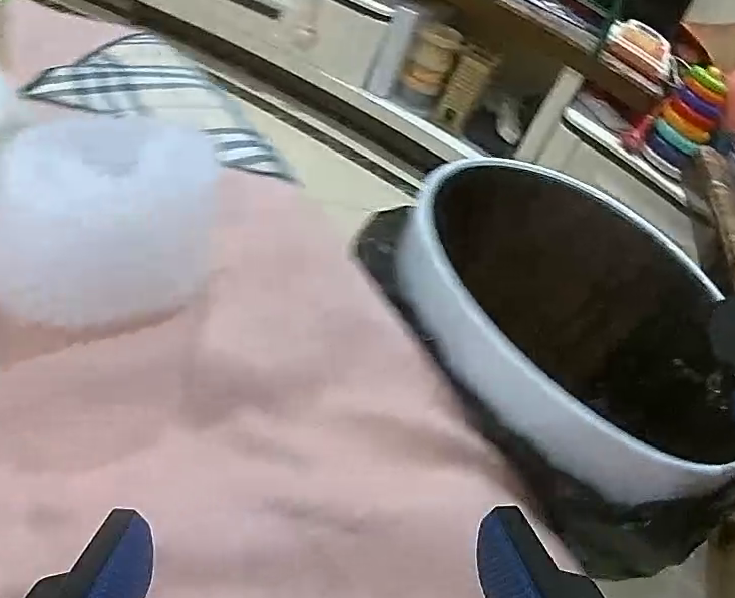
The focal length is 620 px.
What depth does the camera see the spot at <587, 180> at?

Around 46.5 inches.

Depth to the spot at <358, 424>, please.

It's roughly 7.7 inches from the lens.

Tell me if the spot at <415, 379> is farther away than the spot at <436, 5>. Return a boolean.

False

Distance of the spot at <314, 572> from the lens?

It's about 6.1 inches away.

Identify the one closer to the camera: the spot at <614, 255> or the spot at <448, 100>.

Should be the spot at <614, 255>.

